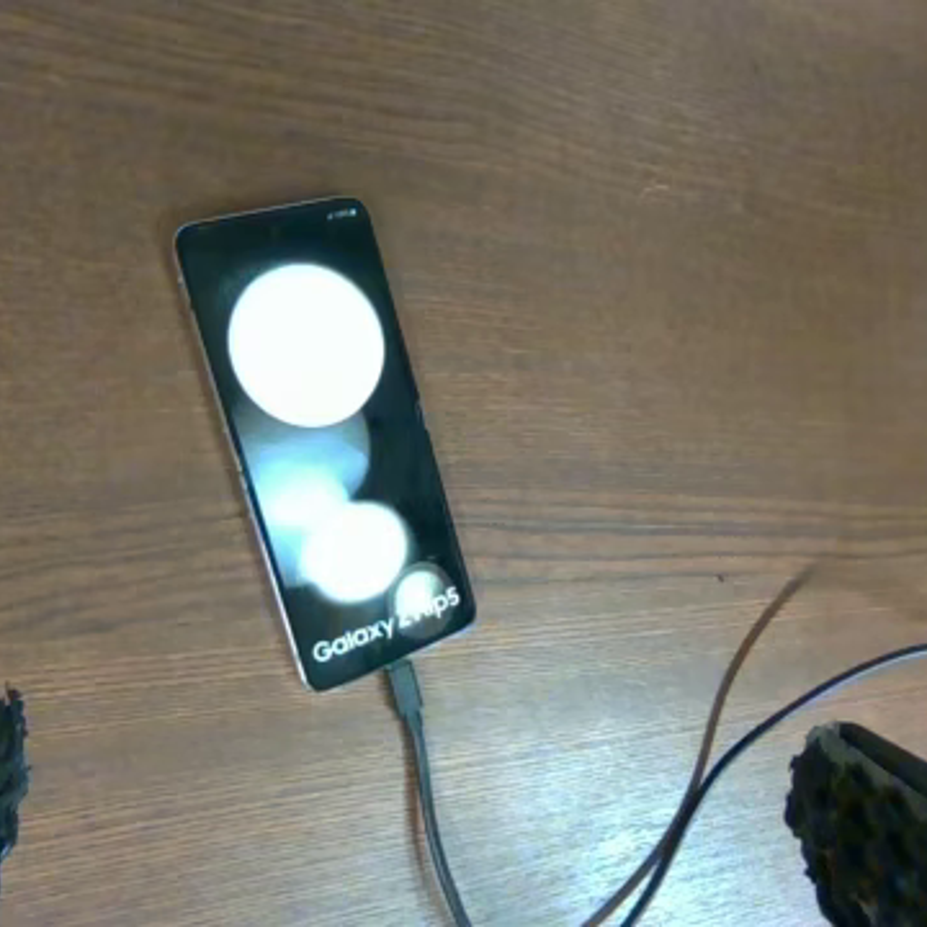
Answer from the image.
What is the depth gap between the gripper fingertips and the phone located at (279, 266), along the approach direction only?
Approximately 0.216 meters.
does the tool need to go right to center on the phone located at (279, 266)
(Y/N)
N
